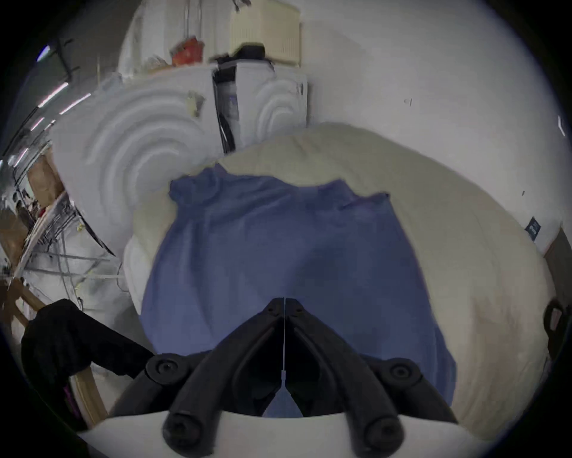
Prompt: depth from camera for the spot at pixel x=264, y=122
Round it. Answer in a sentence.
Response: The spot at pixel x=264, y=122 is at a depth of 0.68m.

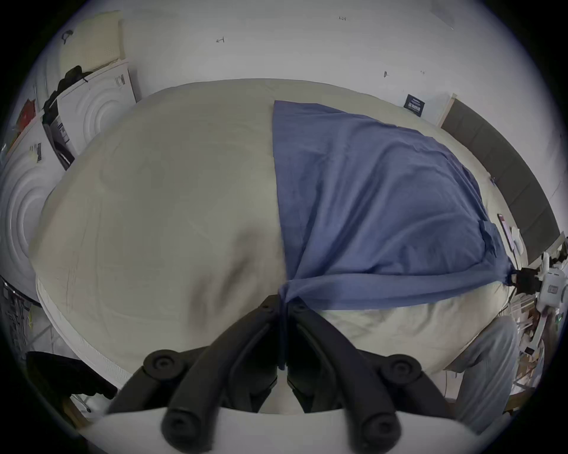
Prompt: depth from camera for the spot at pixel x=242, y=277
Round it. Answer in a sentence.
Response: The spot at pixel x=242, y=277 is at a depth of 0.14m.

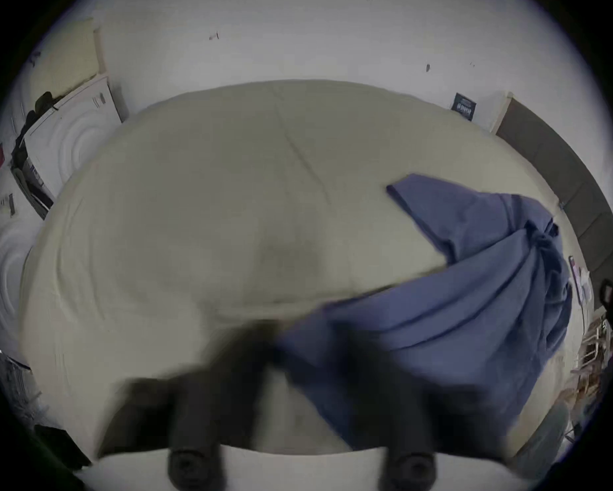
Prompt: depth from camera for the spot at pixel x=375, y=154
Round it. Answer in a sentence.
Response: The spot at pixel x=375, y=154 is at a depth of 0.21m.

